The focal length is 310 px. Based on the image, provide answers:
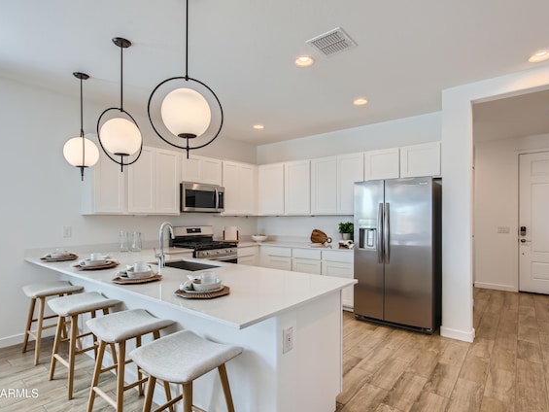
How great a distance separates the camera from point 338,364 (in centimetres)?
211

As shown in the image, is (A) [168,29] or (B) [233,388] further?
(A) [168,29]

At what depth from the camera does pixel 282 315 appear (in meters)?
1.61

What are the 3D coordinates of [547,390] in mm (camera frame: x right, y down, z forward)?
(2090, 1408, 2315)

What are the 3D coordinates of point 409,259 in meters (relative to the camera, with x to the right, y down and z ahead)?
(1.54, 0.61, 3.48)

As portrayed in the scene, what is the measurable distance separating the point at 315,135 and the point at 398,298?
9.63 ft

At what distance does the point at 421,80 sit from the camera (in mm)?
3059

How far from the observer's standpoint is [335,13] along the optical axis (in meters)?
2.05

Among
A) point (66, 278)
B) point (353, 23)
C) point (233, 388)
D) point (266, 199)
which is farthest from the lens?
point (266, 199)

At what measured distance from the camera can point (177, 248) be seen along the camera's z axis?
14.0ft

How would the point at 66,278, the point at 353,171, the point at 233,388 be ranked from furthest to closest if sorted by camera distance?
the point at 353,171
the point at 66,278
the point at 233,388

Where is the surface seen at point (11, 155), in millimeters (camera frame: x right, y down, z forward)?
(-2688, -512, 3213)

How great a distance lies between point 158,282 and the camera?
2.13m

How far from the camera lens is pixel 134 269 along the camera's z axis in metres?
2.18

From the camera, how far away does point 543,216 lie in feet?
16.8

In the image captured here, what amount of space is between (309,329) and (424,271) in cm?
213

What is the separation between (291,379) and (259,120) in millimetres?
3539

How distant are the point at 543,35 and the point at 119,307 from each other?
397 cm

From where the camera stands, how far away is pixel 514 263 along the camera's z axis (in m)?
5.37

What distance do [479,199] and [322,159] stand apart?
3.33 meters

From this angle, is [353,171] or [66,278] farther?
[353,171]

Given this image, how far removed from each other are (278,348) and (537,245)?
5755mm

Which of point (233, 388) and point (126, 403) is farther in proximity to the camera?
point (126, 403)
